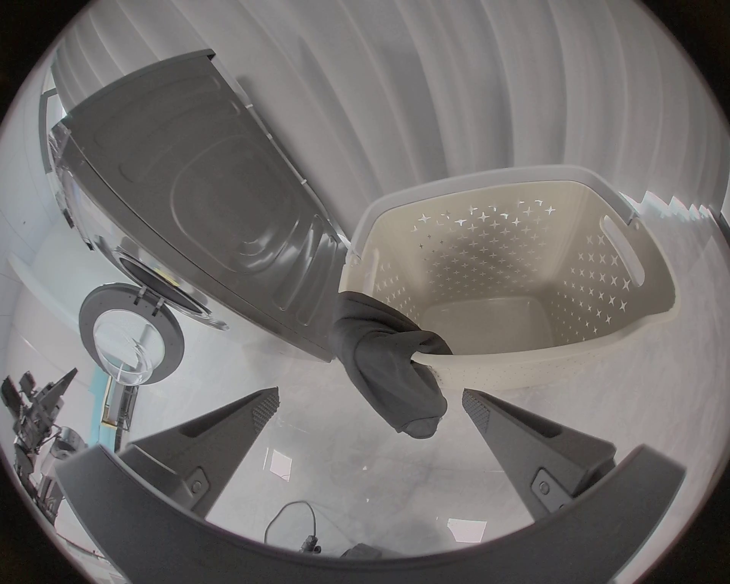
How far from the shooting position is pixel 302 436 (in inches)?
19.04

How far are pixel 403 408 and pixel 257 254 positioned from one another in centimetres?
37.5

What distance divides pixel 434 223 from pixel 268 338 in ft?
1.423

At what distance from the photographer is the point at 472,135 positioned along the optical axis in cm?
42.1

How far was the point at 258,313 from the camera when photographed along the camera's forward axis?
36.4 cm

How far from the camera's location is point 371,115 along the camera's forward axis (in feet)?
1.458

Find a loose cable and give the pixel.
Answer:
(314, 519)

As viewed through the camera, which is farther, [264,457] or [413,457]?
[264,457]

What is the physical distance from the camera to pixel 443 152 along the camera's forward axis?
1.573 feet

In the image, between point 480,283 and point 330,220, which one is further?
point 330,220

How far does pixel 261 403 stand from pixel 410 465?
45.1 cm

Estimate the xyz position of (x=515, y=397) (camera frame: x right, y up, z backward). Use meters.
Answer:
(0.325, -0.231, -0.330)

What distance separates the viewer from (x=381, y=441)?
1.320 ft

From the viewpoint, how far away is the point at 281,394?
599 mm

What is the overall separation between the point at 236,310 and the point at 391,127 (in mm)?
645

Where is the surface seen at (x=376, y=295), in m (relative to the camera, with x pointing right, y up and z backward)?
(0.017, -0.006, -0.298)

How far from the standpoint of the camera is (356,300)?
0.220 metres

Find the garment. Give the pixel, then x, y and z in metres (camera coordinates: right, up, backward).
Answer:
[383, 366], at (0.015, -0.061, -0.154)

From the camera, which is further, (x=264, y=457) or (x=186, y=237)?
(x=264, y=457)
